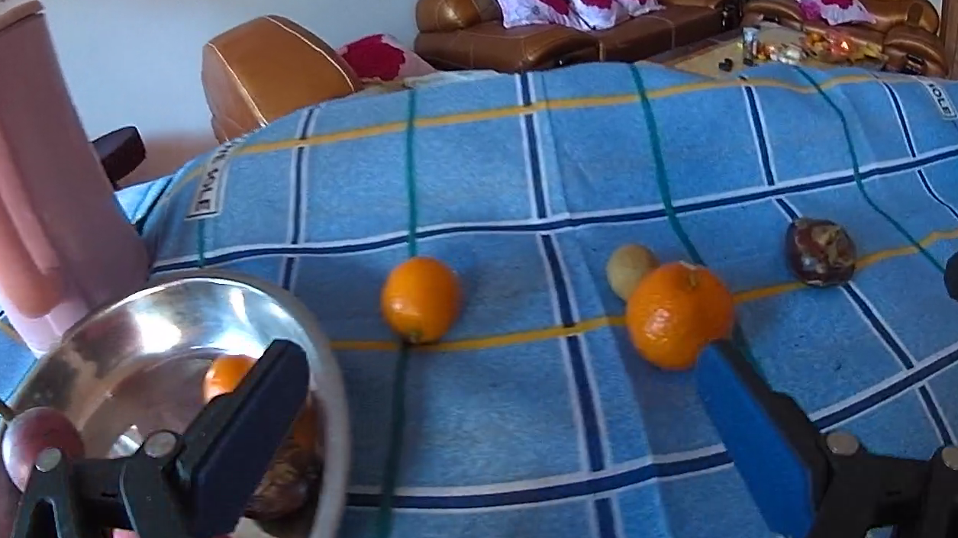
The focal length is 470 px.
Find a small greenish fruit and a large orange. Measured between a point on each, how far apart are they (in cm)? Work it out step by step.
Small greenish fruit: at (627, 268), depth ≈ 21.6 cm
Large orange: at (677, 316), depth ≈ 17.1 cm
Gap across the image ≈ 1.7 cm
Depth gap = 21.6 - 17.1 = 4.5 cm
Straight-line distance = √(gap across the image² + depth gap²) = √(1.7² + 4.5²) = 4.8 cm
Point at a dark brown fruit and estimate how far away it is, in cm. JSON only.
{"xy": [820, 252], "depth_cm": 19.7}
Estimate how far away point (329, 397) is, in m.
0.149
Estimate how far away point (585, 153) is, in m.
0.288
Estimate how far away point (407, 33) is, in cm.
248.8
